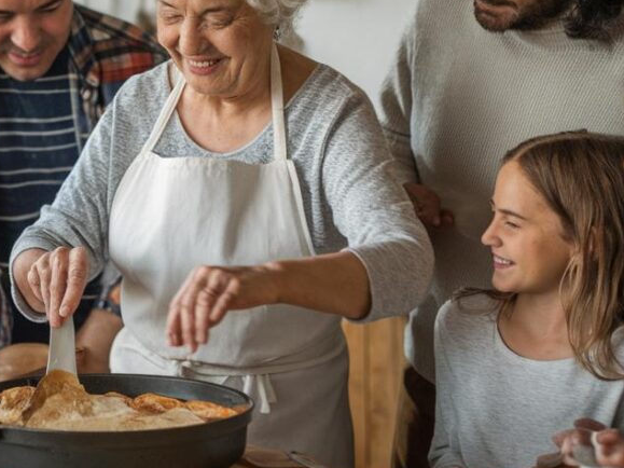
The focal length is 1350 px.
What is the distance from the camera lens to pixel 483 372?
7.17ft

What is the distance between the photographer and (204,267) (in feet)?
5.83

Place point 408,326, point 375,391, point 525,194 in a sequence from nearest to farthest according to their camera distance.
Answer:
point 525,194
point 408,326
point 375,391

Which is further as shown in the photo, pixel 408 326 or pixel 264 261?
pixel 408 326

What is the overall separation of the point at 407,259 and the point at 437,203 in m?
0.42

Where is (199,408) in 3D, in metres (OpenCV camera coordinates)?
(-0.15, 0.24, 1.84)

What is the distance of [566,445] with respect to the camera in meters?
1.69

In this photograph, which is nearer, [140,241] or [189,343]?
[189,343]

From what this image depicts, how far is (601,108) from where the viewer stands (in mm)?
2274

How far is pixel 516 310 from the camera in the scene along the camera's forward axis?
2.21m

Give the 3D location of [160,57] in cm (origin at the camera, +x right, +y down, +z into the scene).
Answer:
(-33, -38, 287)

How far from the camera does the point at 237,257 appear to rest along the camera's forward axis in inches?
84.8

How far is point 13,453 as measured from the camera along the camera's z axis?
5.60 feet

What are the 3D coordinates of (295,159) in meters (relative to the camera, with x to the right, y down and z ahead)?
(-0.03, -0.12, 2.15)

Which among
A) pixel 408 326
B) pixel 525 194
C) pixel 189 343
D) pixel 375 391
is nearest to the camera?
pixel 189 343

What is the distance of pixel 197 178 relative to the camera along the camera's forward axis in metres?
2.14

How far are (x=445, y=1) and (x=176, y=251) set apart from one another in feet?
2.26

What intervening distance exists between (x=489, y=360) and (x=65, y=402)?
717 mm

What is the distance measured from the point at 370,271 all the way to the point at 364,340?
217cm

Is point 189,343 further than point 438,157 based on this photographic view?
No

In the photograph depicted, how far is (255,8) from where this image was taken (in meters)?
2.07

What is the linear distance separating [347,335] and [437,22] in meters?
1.79

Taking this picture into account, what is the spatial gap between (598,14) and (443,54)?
31 cm
